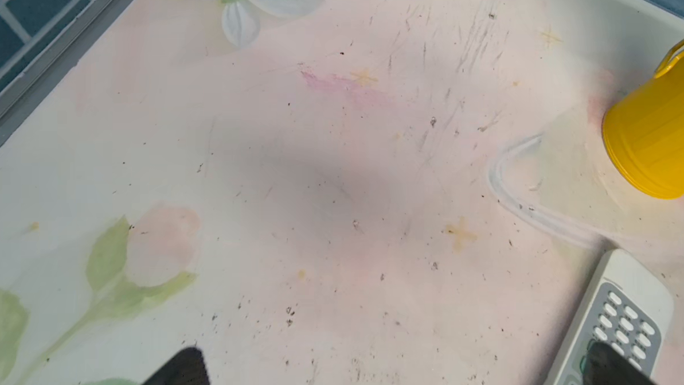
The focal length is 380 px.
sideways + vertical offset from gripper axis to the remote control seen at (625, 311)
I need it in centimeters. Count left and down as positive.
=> (-16.6, 13.3)
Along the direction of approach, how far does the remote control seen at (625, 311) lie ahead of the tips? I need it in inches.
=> 5.0
